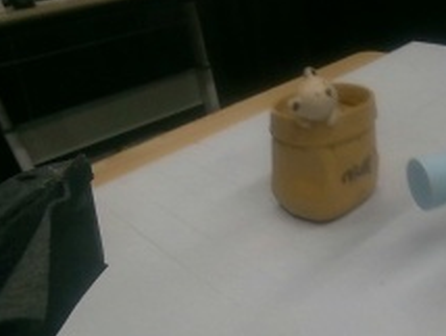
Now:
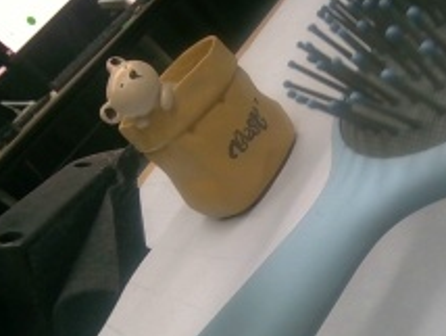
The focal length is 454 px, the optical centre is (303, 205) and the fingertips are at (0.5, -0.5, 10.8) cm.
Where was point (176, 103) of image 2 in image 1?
[336, 125]
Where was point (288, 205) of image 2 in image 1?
[363, 237]
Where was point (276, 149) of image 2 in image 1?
[365, 191]
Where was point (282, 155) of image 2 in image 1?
[364, 196]
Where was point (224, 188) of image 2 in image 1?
[320, 198]
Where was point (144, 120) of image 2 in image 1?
[308, 123]
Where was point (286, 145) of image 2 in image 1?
[369, 191]
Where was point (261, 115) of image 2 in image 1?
[371, 162]
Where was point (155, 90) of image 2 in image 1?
[329, 108]
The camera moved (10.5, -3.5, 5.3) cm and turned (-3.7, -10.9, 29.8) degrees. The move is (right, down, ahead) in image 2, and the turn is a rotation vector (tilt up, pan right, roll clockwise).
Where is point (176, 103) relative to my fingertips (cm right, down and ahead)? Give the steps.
Same point in image 1: (336, 125)
Lens distortion: small
Without the rotation = (336, 125) rotated by (3.7, 10.9, -29.8) degrees = (368, 65)
Parallax in x = 368 - 176 = 192 px
Pixels from centre = 368 - 303 = 65 px
Depth = (focal length * move right - pixels from centre * move ahead) / parallax = (454 * 10.5 - 65 * 5.3) / 192 = (4767 - 344.5) / 192 = 4422.5 / 192 = 23.0 cm
Right of the camera = (x - centre x) * depth / focal length = (176 - 303) * 23.0 / 454 = -6.4 cm
Down from the camera = (y - centre y) * depth / focal length = (103 - 205) * 23.0 / 454 = -5.2 cm
Offset = (right, down, depth) - fingertips = (-6.4, -5.2, 23.0) - (0.5, -0.5, 10.8) = (-6.9, -4.7, 12.2) cm
Would the fingertips close on that exact spot? no
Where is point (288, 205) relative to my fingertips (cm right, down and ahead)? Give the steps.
Same point in image 1: (363, 237)
Lens distortion: small
Without the rotation = (363, 237) rotated by (3.7, 10.9, -29.8) degrees = (451, 151)
Parallax in x = 451 - 288 = 163 px
Pixels from centre = 451 - 303 = 148 px
Depth = (focal length * move right - pixels from centre * move ahead) / parallax = (454 * 10.5 - 148 * 5.3) / 163 = (4767 - 784.4) / 163 = 3982.6 / 163 = 24.4 cm
Right of the camera = (x - centre x) * depth / focal length = (288 - 303) * 24.4 / 454 = -0.8 cm
Down from the camera = (y - centre y) * depth / focal length = (205 - 205) * 24.4 / 454 = 0.0 cm
Offset = (right, down, depth) - fingertips = (-0.8, 0.0, 24.4) - (0.5, -0.5, 10.8) = (-1.3, 0.5, 13.6) cm
Would the fingertips close on that exact spot? no
